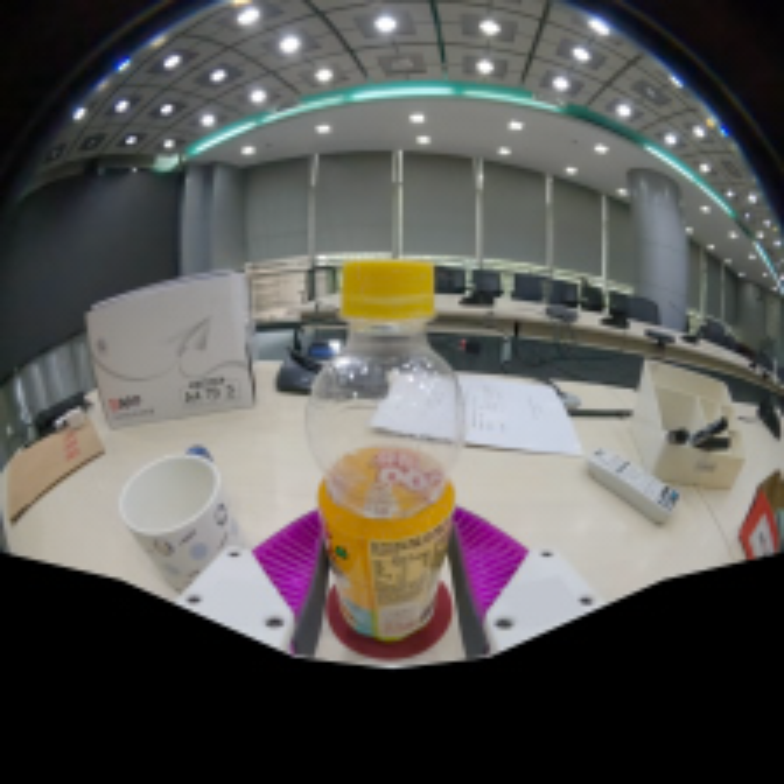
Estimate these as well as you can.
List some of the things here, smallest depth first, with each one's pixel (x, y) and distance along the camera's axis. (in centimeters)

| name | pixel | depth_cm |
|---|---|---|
| red round coaster | [428, 635] | 15.3 |
| white paper cup | [176, 509] | 20.6 |
| small white box | [173, 348] | 38.4 |
| white paper sheet | [498, 414] | 44.9 |
| black cable | [306, 362] | 56.2 |
| black monitor | [638, 309] | 245.5 |
| black monitor | [526, 288] | 422.3 |
| black monitor | [561, 292] | 429.8 |
| black monitor | [446, 281] | 434.9 |
| black monitor | [491, 285] | 453.9 |

